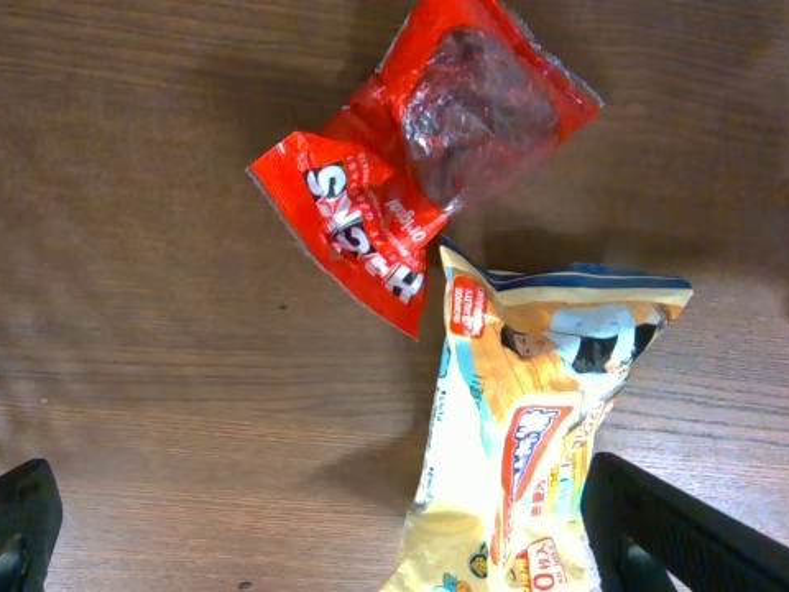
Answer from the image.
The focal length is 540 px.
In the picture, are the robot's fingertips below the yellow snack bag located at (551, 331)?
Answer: yes
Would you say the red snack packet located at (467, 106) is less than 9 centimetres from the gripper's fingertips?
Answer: no
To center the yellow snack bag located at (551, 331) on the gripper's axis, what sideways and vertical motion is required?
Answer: right 10.5 centimetres, down 5.0 centimetres
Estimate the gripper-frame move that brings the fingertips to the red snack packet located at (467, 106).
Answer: right 6.5 centimetres, up 4.4 centimetres, forward 18.6 centimetres
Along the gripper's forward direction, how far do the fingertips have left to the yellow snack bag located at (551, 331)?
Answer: 14.4 centimetres
